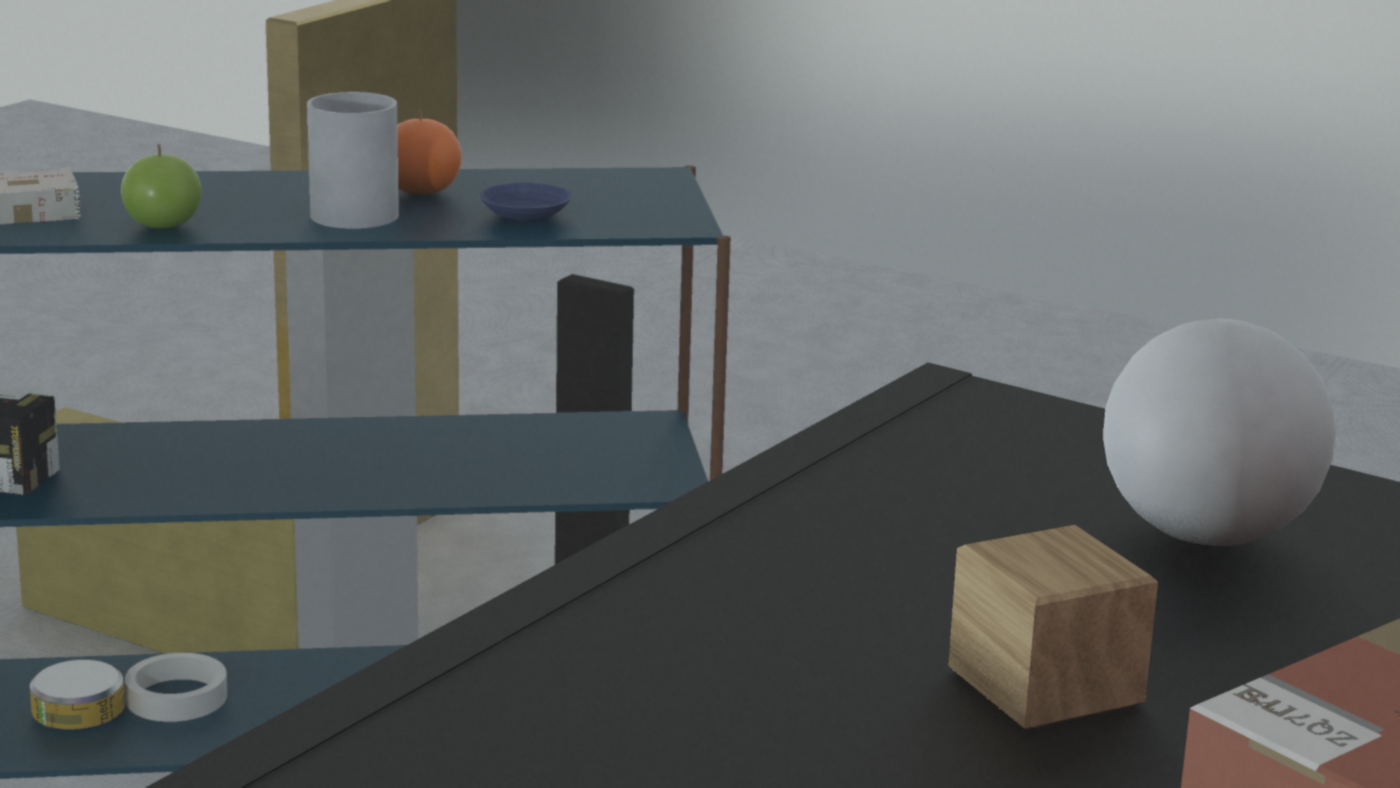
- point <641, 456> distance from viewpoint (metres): 2.276
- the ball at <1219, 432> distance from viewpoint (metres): 0.579
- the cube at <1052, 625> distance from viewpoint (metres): 0.510
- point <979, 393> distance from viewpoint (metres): 0.709
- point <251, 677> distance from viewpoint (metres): 2.368
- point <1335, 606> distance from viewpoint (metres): 0.581
